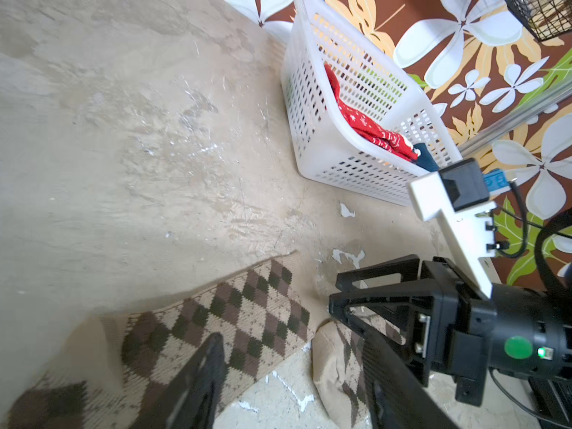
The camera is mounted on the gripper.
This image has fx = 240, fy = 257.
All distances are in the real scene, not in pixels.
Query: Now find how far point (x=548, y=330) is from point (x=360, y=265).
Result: 17.5cm.
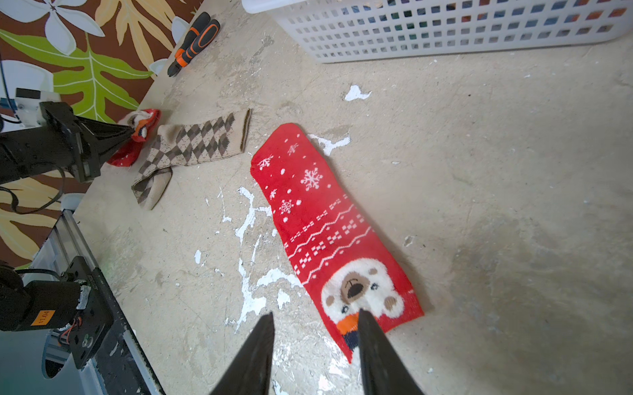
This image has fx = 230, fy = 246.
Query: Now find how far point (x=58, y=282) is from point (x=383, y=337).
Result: 49.6cm.
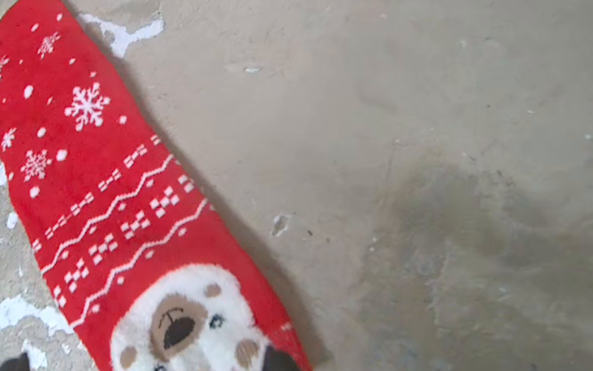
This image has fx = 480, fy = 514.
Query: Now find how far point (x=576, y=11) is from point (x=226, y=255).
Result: 16.4cm.
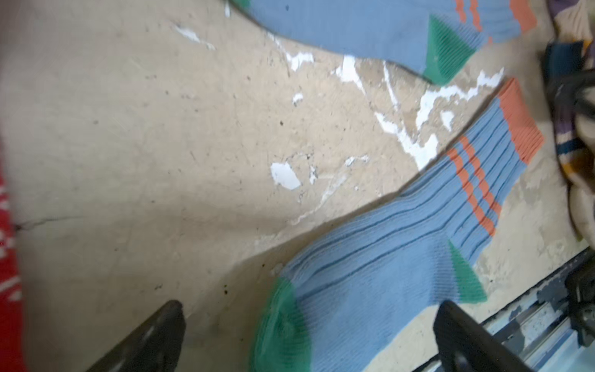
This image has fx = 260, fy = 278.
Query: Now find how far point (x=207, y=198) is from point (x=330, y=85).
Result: 8.8cm.
